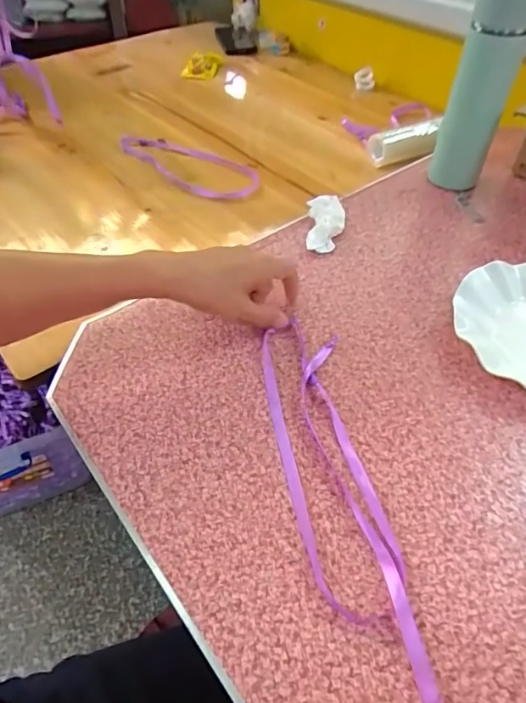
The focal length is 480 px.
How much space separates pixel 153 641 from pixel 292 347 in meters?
0.337

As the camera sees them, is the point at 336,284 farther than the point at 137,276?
Yes

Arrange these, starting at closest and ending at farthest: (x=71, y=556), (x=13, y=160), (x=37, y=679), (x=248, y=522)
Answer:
1. (x=248, y=522)
2. (x=37, y=679)
3. (x=13, y=160)
4. (x=71, y=556)

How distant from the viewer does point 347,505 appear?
0.366 m

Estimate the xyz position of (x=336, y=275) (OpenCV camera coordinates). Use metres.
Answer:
(0.082, -0.086, 0.546)

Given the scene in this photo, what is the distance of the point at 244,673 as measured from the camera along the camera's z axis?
29.0cm

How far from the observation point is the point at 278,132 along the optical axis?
35.14 inches

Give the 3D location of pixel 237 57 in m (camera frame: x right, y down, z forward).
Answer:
(-0.059, -0.643, 1.051)

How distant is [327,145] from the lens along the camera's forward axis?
83.0 centimetres

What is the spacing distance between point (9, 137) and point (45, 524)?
814 millimetres

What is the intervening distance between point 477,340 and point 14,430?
39.66 inches

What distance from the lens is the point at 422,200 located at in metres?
0.641

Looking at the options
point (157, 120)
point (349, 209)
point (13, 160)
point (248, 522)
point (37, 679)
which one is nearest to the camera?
point (248, 522)

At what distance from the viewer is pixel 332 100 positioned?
0.951m

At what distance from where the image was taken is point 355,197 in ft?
2.119

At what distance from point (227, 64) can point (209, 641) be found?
1097 millimetres

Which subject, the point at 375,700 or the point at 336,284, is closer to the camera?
the point at 375,700

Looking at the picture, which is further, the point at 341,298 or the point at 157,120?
the point at 157,120

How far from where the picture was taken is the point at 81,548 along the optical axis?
1048mm

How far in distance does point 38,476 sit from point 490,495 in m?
0.947

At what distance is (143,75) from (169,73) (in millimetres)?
63

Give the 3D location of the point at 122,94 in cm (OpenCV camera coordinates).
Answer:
(-28.3, -51.3, 95.3)

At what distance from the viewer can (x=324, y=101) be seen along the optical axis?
37.45 inches
